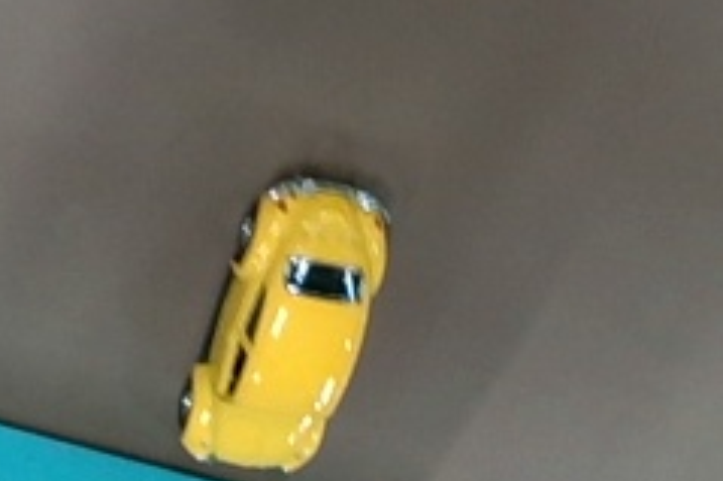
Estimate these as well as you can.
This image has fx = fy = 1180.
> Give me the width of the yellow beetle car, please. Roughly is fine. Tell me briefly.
Around 5 cm, I'd say.
